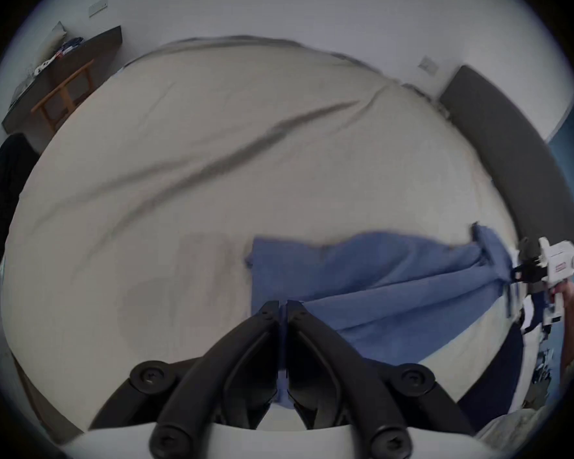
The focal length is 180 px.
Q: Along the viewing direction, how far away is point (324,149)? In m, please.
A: 0.284 m
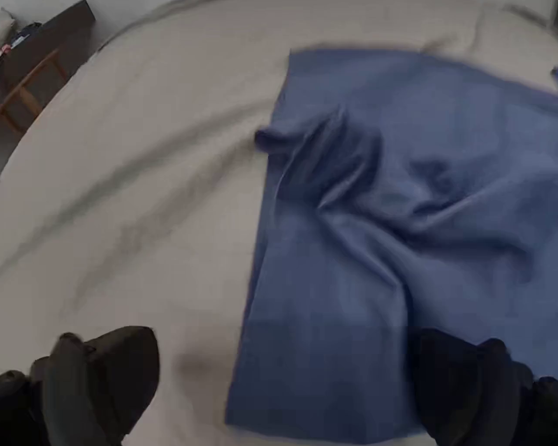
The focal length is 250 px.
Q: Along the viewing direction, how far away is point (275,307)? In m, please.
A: 0.104 m
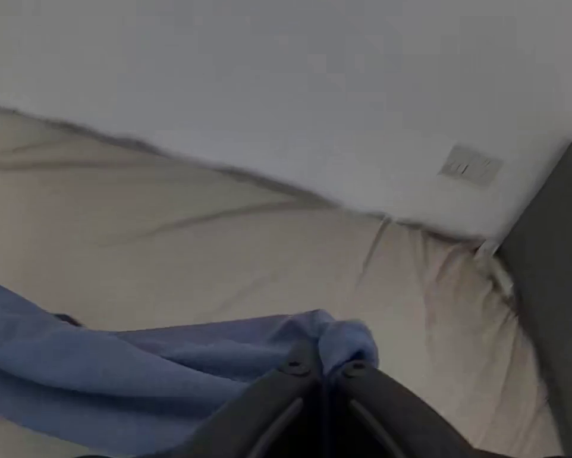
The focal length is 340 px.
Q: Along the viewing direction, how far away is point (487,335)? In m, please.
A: 0.719 m
